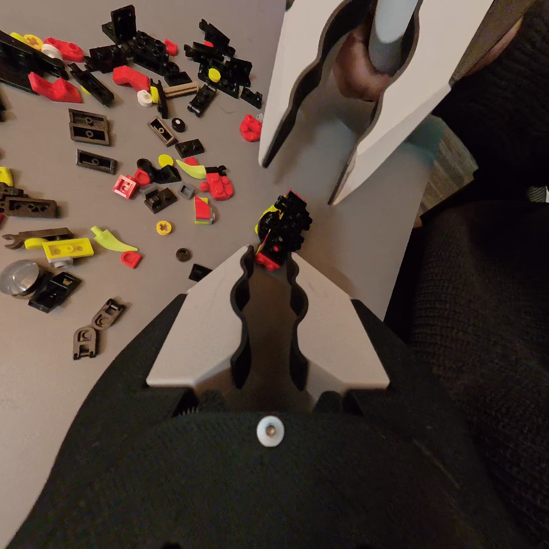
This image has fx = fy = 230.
[request] What is the direct line distance between the small black brick model near [282, 228] and the spot at [26, 397] in m?
[reply] roughly 0.144 m
[request] In terms of depth, which comes first from the camera: the counter near [356, 237] or the spot at [420, 410]?
[reply] The spot at [420, 410] is in front.
[request] Along the viewing direction, how far away is the small black brick model near [282, 228] in m?
[reply] 0.147 m.
